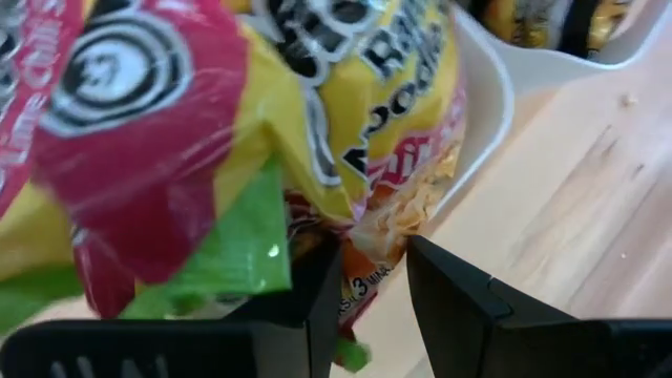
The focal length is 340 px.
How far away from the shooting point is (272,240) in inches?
2.59

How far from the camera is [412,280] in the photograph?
3.84 inches

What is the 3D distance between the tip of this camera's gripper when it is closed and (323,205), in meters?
0.042

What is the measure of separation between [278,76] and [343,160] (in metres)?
0.022

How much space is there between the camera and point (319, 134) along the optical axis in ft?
0.233

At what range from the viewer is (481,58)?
135 mm

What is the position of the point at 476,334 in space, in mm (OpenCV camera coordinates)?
(25, 26, 62)

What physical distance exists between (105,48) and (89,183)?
23mm

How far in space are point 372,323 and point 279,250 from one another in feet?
0.465

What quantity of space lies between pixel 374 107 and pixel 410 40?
1.9 centimetres

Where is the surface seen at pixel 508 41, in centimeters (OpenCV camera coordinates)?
(7.8, -6.9, 15.5)

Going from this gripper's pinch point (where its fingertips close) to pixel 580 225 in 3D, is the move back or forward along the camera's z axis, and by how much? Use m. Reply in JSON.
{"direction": "forward", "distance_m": 0.106}

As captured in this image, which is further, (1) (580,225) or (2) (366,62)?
(1) (580,225)

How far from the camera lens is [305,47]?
7.0 cm

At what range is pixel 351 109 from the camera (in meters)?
0.072

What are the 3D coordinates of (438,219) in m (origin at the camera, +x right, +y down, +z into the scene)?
(0.058, 0.016, 0.200)

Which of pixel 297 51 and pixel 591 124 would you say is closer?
pixel 297 51

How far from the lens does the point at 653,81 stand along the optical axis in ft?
0.761

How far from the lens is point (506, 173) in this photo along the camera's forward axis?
0.209 metres

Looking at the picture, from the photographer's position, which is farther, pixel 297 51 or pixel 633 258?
pixel 633 258

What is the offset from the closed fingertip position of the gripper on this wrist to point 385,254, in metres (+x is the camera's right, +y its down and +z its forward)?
(0.004, -0.001, -0.009)

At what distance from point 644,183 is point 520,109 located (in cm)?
10.2

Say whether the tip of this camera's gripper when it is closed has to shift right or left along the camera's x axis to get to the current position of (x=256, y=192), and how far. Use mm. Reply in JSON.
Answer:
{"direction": "left", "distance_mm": 26}

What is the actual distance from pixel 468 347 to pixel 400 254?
0.134 ft

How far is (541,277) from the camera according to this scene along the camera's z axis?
0.684 feet
